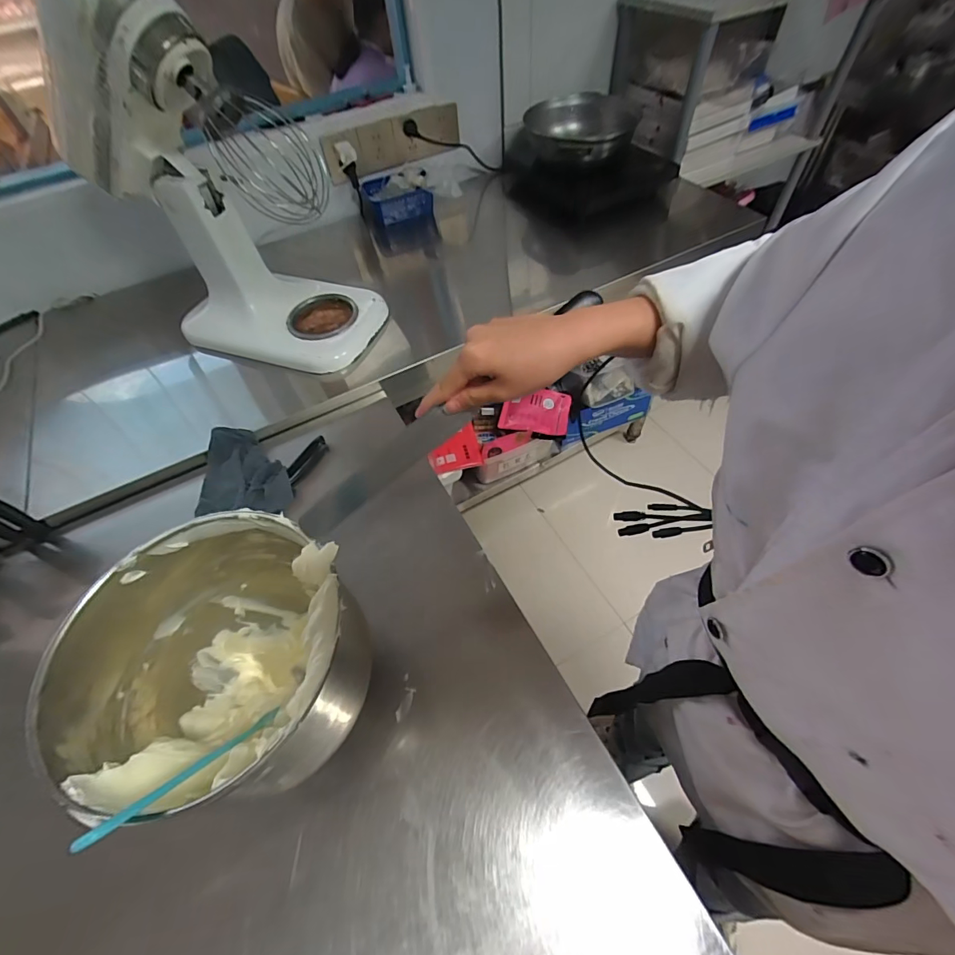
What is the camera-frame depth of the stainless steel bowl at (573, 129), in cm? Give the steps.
Opposite edges: (522, 120), (638, 120)
True size parallel to the image plane: about 27.3 cm
Size in pixels = 638 - 522 = 116 px
Focal length: about 450 px
Depth = focal length * true size / size in pixels = 450 * 27.3 / 116 = 105.9 cm
